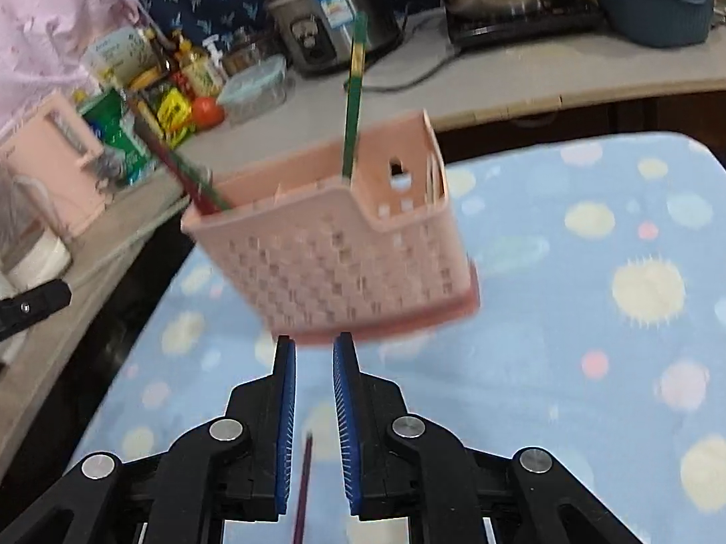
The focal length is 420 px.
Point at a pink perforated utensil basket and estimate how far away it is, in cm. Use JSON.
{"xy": [369, 257], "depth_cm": 27.2}
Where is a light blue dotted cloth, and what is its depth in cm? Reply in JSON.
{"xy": [640, 339], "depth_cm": 20.7}
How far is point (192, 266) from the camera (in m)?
0.554
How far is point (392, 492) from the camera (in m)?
0.065
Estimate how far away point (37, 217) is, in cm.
62.5
